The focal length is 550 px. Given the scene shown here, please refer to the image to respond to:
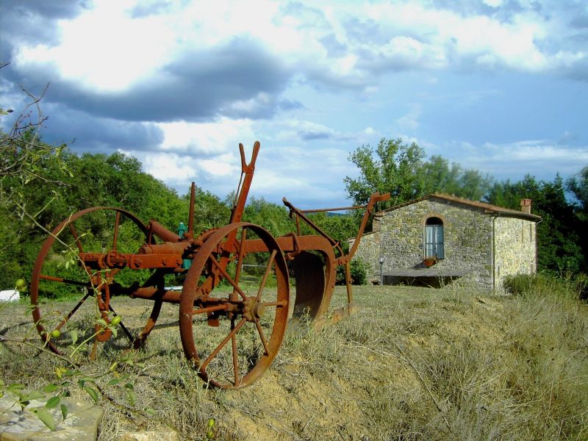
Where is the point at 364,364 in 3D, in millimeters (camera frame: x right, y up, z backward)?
(710, -1453, -5559)

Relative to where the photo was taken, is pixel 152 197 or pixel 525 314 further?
pixel 152 197

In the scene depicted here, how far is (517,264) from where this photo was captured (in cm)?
2386

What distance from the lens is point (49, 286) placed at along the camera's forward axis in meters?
13.4

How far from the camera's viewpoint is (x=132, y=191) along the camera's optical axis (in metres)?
32.1

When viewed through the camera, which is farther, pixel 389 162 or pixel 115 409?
pixel 389 162

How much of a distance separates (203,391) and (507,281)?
16.1m

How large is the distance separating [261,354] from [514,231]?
20.5 meters

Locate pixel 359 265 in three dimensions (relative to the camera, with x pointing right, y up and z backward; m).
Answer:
(2.65, -1.84, -22.38)

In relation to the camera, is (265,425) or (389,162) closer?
(265,425)

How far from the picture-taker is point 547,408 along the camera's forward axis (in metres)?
5.82

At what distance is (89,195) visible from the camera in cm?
3025

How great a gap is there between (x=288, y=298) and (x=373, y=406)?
1.23 meters

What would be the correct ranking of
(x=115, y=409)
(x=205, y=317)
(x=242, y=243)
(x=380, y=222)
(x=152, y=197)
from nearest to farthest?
1. (x=115, y=409)
2. (x=242, y=243)
3. (x=205, y=317)
4. (x=380, y=222)
5. (x=152, y=197)

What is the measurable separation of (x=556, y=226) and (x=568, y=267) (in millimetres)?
2928

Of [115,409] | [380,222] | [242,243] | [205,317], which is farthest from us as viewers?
[380,222]

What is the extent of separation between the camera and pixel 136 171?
3341cm

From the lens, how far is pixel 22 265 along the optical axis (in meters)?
15.5

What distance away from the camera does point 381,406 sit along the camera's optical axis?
488cm

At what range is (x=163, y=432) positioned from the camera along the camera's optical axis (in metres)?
3.76

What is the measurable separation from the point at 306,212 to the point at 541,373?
3.37 meters

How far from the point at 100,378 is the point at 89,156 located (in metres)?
31.9

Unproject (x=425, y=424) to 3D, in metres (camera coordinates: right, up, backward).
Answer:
(1.15, -1.78, -4.80)
